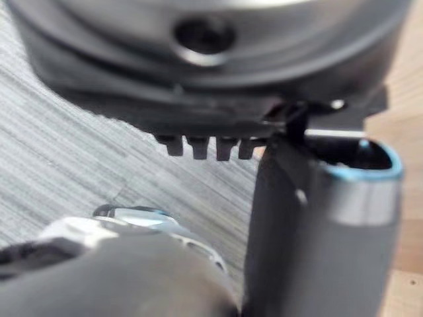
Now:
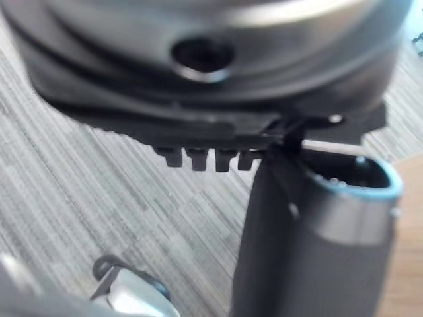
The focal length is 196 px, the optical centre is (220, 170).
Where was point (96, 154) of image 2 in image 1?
[59, 117]
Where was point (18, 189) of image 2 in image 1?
[3, 166]
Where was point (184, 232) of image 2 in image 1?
[166, 167]
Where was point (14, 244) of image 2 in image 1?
[22, 211]
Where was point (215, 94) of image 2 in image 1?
moved
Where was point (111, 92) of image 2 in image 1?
moved
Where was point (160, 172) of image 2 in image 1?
hidden
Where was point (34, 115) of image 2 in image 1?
out of view
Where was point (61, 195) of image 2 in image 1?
[44, 162]
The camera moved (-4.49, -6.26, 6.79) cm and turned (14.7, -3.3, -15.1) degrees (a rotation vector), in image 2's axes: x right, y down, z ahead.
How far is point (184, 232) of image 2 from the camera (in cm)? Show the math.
In image 1: (166, 167)
Lens distortion: small
Corrected for the turn = (166, 167) rotated by (-14.7, 3.3, 15.1) degrees = (173, 204)
Shift in y = 204 - 232 = -28 px
Pixels from centre = 204 - 170 = 34 px
Depth = (focal length * move down - pixels from centre * move ahead) / shift = (196 * (-6.26) - 34 * 6.79) / (-28) = (-1226.96 - 230.86) / (-28) = -1457.82 / (-28) = 52.1 cm
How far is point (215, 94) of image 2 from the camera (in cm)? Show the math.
In image 1: it moved, so can't triangulate
Depth ≈ 4.9 cm
